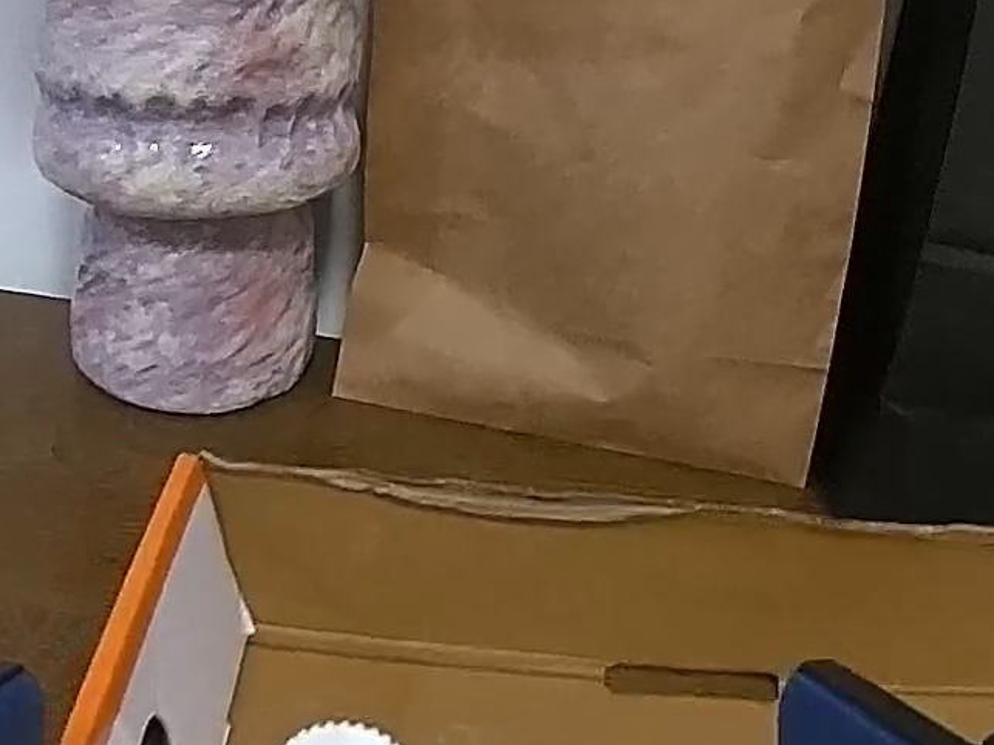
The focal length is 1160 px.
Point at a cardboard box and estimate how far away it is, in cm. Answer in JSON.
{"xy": [588, 649], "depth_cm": 36.1}
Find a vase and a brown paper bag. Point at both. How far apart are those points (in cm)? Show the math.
Vase: pixel (201, 0), depth ~ 38.6 cm
Brown paper bag: pixel (631, 8), depth ~ 42.2 cm
Offset in the image plane ~ 15.8 cm
Depth offset = 42.2 - 38.6 = 3.6 cm
Total distance = sqrt(offset in the image plane**2 + depth offset**2) = sqrt(15.8**2 + 3.6**2) = 16.2 cm
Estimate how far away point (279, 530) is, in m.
0.342
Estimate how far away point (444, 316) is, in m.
0.489
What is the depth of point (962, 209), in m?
0.383
